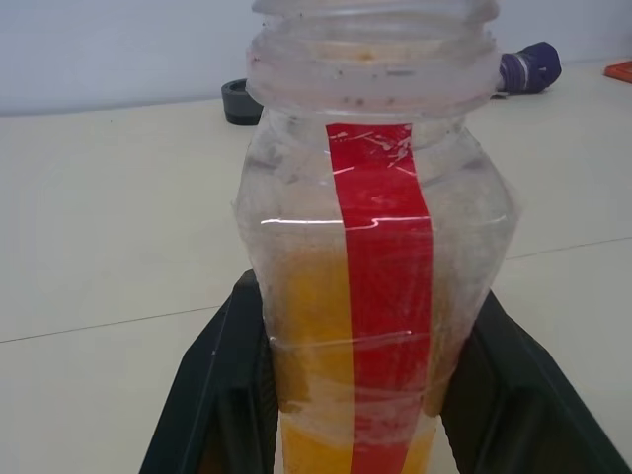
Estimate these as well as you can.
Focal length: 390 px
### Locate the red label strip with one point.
(380, 297)

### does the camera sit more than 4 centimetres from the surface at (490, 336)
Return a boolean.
true

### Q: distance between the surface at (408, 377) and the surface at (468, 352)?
1.1 centimetres

